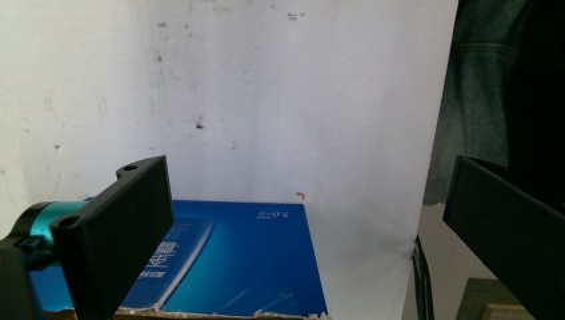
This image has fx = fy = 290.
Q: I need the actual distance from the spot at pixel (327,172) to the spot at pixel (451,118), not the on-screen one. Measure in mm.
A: 196 millimeters.
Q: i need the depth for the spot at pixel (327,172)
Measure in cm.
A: 32.6 centimeters.
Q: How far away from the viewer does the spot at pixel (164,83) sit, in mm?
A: 292 millimeters.
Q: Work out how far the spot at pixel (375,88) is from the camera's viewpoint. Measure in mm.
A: 302 millimeters.
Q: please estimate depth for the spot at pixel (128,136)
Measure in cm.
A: 30.6 centimeters.
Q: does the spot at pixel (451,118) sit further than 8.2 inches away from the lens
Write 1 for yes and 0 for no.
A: 1
